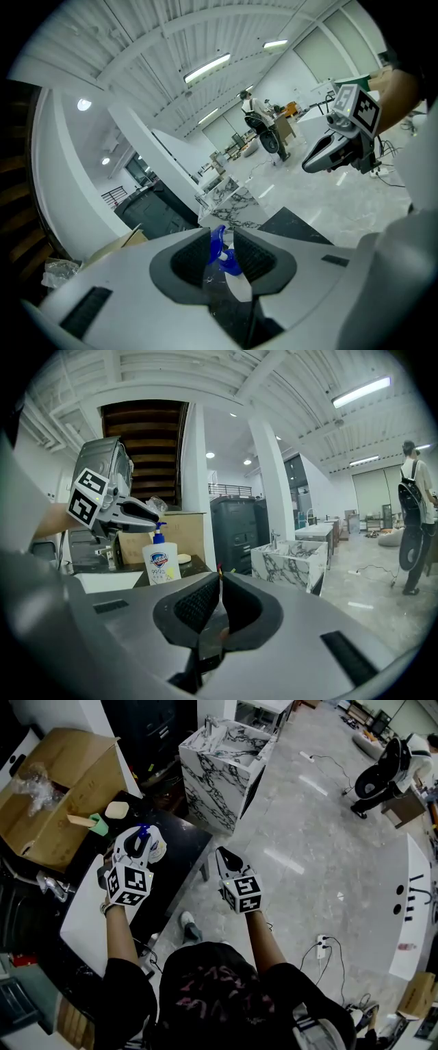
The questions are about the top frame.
<question>Which is nearer in depth, the spot at pixel x=240, y=161 or the spot at pixel x=136, y=107?
a. the spot at pixel x=240, y=161
b. the spot at pixel x=136, y=107</question>
<answer>b.</answer>
<question>What is the Euclidean distance between the spot at pixel x=178, y=106 and the spot at pixel x=258, y=148?
a. 17.9 feet
b. 10.6 feet</question>
<answer>b.</answer>
<question>Does the spot at pixel x=154, y=231 or the spot at pixel x=251, y=240 sit farther from the camera?
a. the spot at pixel x=154, y=231
b. the spot at pixel x=251, y=240</question>
<answer>a.</answer>
<question>Does the spot at pixel x=300, y=163 appear closer to the camera than the spot at pixel x=178, y=106 in this picture?
a. No
b. Yes</question>
<answer>b.</answer>
<question>Quick sanity check: the spot at pixel x=258, y=148 more than 20 feet out from the camera?
a. Yes
b. No</question>
<answer>b.</answer>
